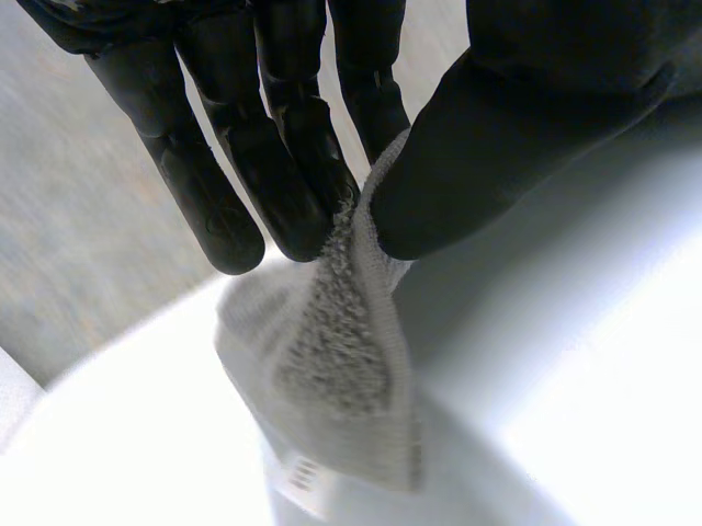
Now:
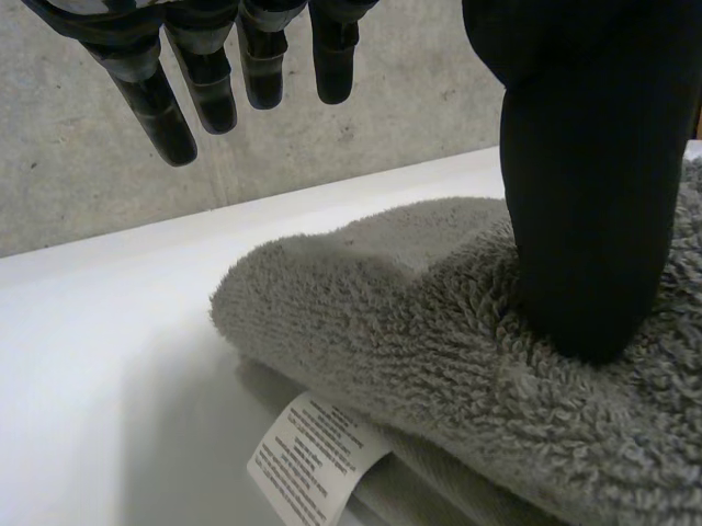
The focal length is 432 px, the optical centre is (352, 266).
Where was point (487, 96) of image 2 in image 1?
out of view
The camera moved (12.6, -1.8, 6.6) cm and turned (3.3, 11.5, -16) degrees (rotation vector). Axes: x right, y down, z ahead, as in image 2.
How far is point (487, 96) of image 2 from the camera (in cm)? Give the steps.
Match in image 1: out of view, so can't triangulate
Estimated depth ≈ 79.6 cm
